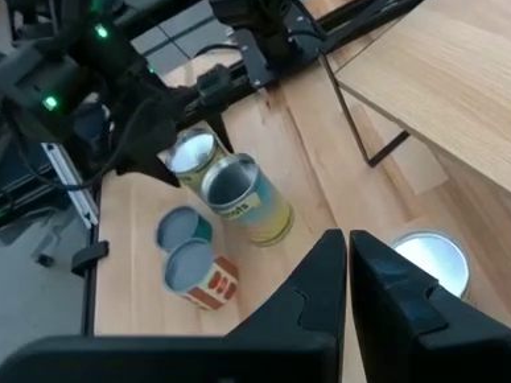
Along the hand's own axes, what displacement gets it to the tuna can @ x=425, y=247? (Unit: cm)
8.2 right, 11.9 down, 19.9 forward
